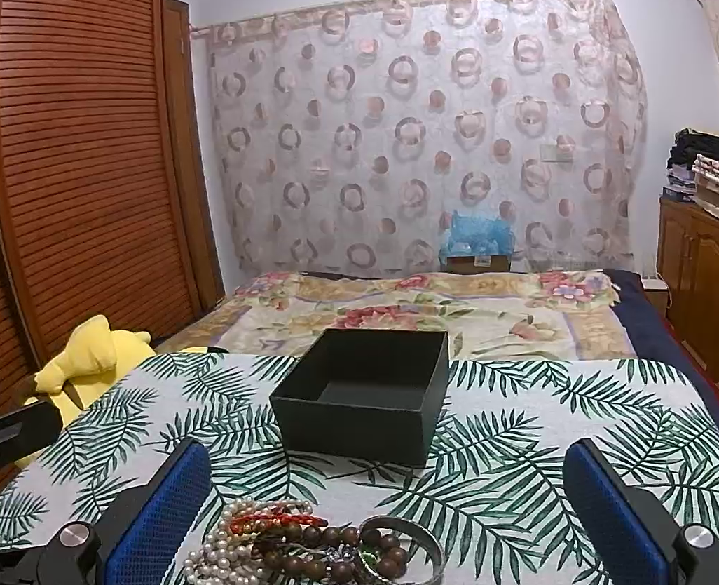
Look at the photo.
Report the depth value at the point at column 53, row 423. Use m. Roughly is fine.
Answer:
0.14m
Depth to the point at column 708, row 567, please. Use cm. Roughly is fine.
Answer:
4cm
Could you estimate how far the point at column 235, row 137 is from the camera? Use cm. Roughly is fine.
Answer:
228cm
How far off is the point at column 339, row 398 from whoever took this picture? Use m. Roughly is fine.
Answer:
0.42m
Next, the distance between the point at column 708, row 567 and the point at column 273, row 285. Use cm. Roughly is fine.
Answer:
162cm
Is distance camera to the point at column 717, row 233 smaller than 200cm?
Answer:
Yes
